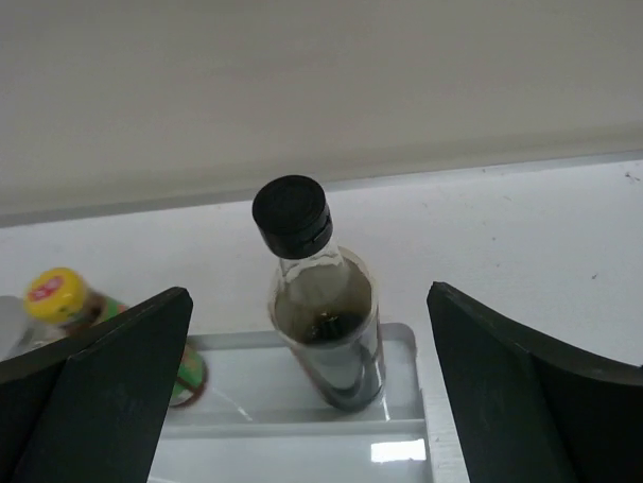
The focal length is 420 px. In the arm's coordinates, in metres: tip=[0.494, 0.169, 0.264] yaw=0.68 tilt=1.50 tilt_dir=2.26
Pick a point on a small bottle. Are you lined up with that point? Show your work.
Small bottle: pixel (324, 313)
Going straight down, the gripper lands at: (363, 433)
Error right in the picture ≈ -0.002 m
Error up in the picture ≈ 0.020 m
Picture right, in the arm's axes = (cos(yaw), sin(yaw)) = (cos(0.68), sin(0.68)) = (0.778, 0.629)
Picture up, in the arm's axes = (-sin(yaw), cos(yaw)) = (-0.629, 0.778)
Move = error right · picture right + error up · picture up = -0.002 · (0.778, 0.629) + 0.020 · (-0.629, 0.778) = (-0.014, 0.014) m
Goal = tip + move = (0.494, 0.169) + (-0.014, 0.014) = (0.480, 0.183) m
Distance to move = √((-0.014)² + 0.014²) = 0.01980 m
Lined up (within 0.02 m)? 0.01980 < 0.02, so yes
